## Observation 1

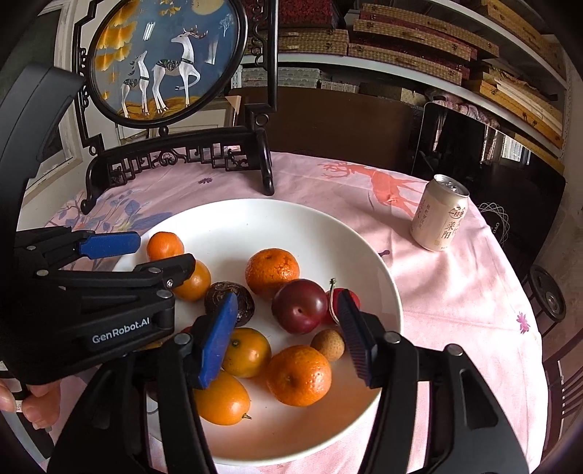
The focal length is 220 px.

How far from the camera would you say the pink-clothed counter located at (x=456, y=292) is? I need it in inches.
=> 7.7 inches
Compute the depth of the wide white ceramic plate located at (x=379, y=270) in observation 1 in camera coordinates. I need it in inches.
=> 7.3 inches
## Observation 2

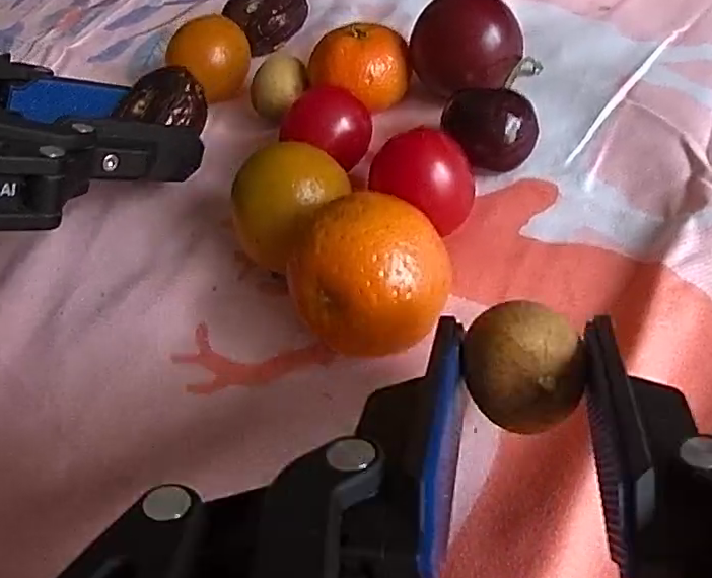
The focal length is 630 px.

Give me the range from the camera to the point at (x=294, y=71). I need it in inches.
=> 8.6 inches
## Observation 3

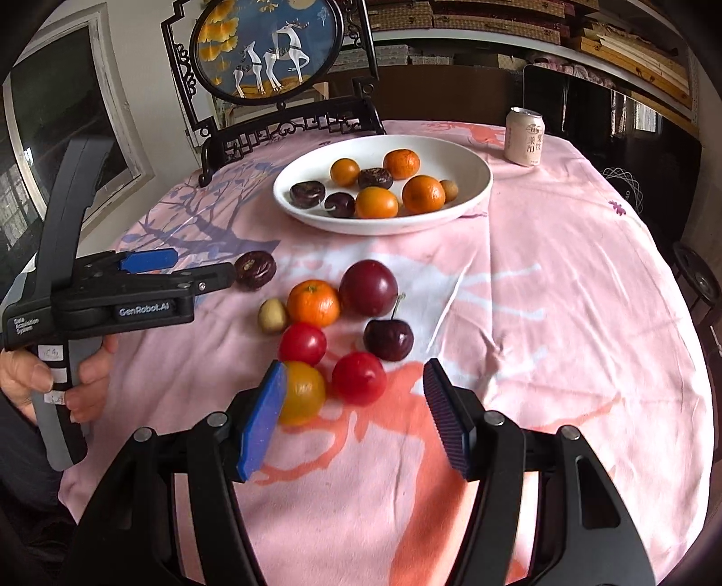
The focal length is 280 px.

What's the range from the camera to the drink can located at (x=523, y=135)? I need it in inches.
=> 12.3 inches
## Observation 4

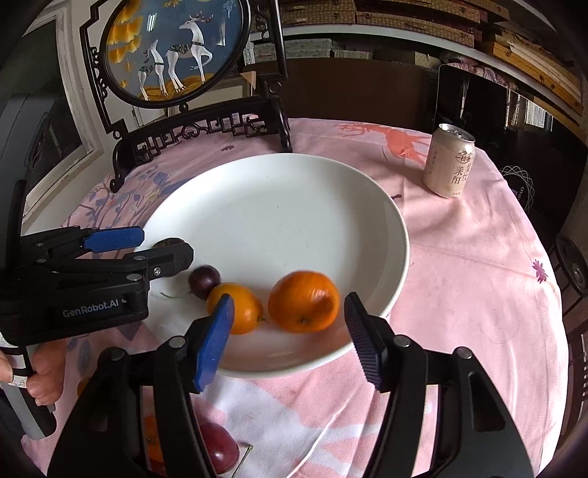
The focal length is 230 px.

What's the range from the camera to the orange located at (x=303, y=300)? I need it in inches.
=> 5.1 inches
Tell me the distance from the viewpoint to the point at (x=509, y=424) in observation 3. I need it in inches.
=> 2.6 inches
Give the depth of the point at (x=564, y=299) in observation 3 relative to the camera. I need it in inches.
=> 6.9 inches
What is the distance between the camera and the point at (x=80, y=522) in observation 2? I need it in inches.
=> 6.3 inches
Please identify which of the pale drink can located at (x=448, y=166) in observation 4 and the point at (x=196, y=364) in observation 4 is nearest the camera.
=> the point at (x=196, y=364) in observation 4
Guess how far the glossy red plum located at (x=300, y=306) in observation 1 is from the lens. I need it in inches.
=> 5.7 inches
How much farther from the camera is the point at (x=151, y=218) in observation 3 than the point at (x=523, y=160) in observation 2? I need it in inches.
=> 9.7 inches
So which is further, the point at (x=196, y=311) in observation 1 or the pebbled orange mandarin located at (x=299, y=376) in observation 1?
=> the point at (x=196, y=311) in observation 1
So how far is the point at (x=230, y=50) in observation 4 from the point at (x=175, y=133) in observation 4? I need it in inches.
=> 7.9 inches
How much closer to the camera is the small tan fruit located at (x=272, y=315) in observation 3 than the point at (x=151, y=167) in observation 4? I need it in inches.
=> 8.1 inches
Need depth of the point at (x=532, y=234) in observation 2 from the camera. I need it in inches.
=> 6.9 inches
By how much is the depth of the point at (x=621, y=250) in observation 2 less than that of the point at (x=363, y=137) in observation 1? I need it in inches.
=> 27.9 inches
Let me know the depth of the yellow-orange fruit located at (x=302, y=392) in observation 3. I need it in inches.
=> 5.2 inches
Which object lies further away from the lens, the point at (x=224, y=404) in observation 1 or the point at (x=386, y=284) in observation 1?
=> the point at (x=386, y=284) in observation 1
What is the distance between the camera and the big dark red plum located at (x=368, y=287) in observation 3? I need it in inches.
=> 7.0 inches
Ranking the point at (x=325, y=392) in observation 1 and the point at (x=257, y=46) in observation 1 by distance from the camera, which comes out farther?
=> the point at (x=257, y=46) in observation 1
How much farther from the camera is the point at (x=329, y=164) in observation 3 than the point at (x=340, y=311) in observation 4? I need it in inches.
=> 8.5 inches
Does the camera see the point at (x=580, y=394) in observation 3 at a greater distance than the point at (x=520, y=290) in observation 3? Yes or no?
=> no
